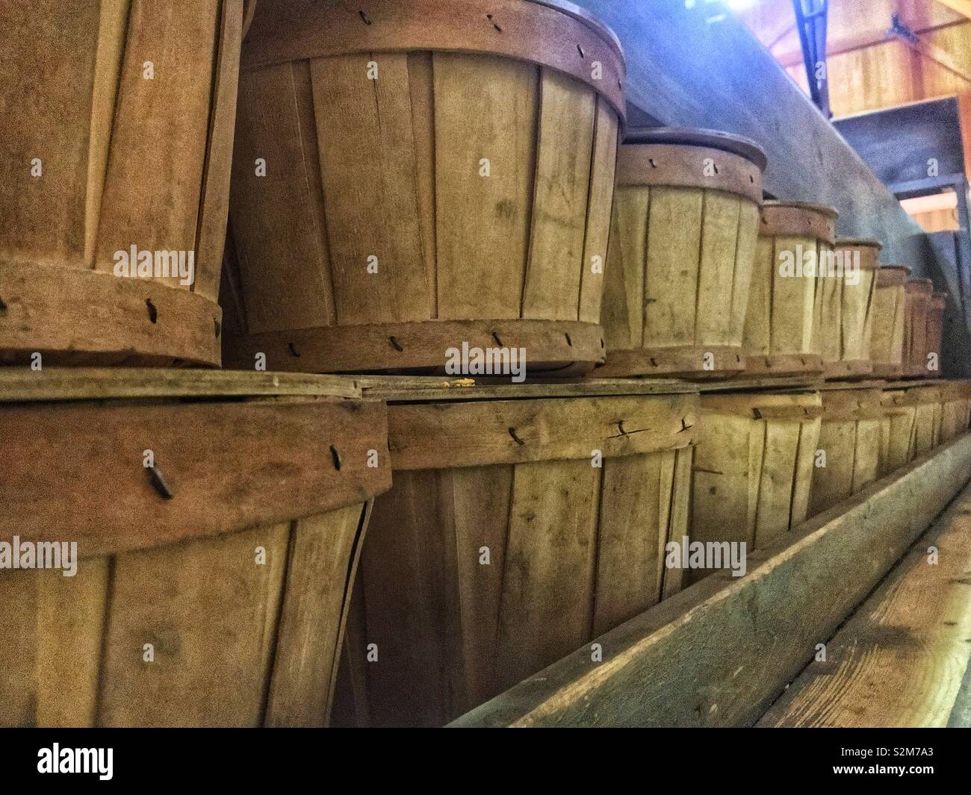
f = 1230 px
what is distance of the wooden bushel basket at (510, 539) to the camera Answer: Approximately 42.3 in.
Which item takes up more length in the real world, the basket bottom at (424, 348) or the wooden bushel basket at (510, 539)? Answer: The wooden bushel basket is the larger one.
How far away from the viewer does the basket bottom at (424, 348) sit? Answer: Estimated at 44.8 in.
